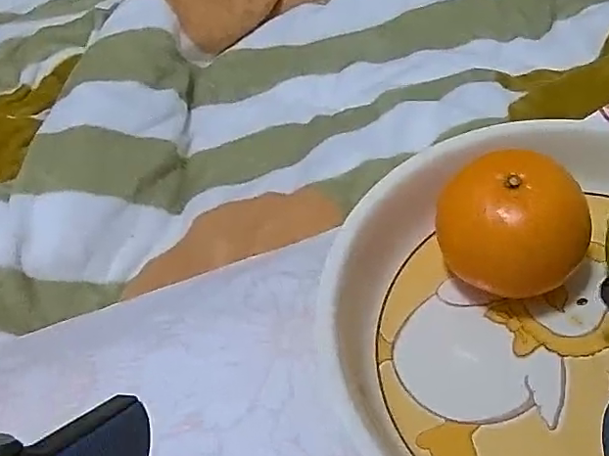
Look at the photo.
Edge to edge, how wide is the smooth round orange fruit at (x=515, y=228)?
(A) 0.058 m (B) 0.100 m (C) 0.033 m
(A)

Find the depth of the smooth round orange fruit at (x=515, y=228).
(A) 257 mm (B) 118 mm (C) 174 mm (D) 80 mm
(A)

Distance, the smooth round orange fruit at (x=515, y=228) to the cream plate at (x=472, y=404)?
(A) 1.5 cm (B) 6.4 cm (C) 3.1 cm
(B)

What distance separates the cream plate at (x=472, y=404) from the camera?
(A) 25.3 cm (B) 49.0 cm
(A)

